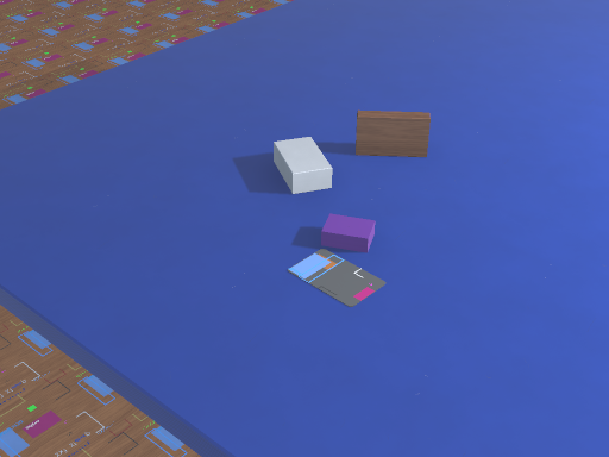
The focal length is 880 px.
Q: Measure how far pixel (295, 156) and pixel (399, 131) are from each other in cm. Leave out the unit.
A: 13.4
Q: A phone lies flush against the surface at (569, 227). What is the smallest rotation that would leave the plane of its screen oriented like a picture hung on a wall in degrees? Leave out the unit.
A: 90
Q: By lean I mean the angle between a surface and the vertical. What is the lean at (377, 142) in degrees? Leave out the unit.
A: 0
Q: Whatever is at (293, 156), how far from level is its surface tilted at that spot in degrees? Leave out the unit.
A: 0
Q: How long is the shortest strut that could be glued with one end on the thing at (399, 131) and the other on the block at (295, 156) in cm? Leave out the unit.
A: 5.3
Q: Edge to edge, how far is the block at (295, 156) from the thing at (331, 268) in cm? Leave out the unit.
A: 11.3
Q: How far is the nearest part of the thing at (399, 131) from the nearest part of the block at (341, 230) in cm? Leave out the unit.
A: 16.4
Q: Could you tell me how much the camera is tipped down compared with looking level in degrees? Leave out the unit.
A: 34
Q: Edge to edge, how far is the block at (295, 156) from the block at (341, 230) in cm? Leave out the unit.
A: 7.6
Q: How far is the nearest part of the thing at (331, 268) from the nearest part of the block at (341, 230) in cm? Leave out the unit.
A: 0.6
